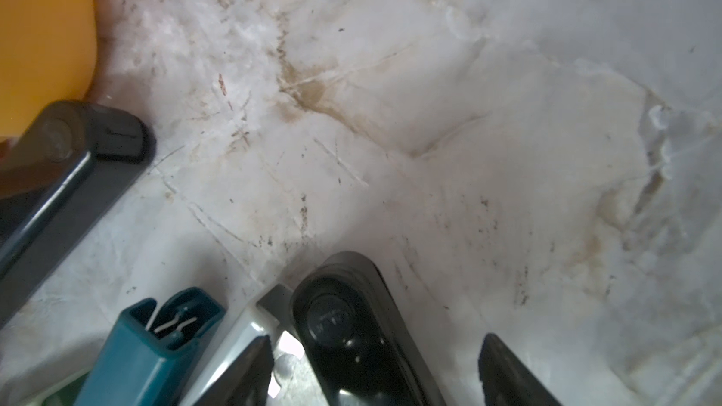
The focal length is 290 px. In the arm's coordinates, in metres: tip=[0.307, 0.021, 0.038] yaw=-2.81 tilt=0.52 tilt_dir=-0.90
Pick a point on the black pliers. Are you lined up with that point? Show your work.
Black pliers: at (359, 355)
Spot straight below the gripper: (378, 352)
Error right in the picture ≈ -0.005 m
Error up in the picture ≈ 0.002 m
Picture right, in the arm's axes = (cos(yaw), sin(yaw)) = (cos(-2.81), sin(-2.81)) = (-0.946, -0.326)
Picture up, in the arm's axes = (-sin(yaw), cos(yaw)) = (0.326, -0.946)
Move = error right × picture right + error up × picture up = -0.005 × (-0.946, -0.326) + 0.002 × (0.326, -0.946) = (0.005, 0.000) m
Goal = tip + move = (0.307, 0.021) + (0.005, 0.000) = (0.312, 0.021) m
Distance to move = √(0.005² + 0.000²) = 0.005 m
Lined up (within 0.02 m)? 0.005 < 0.02, so yes
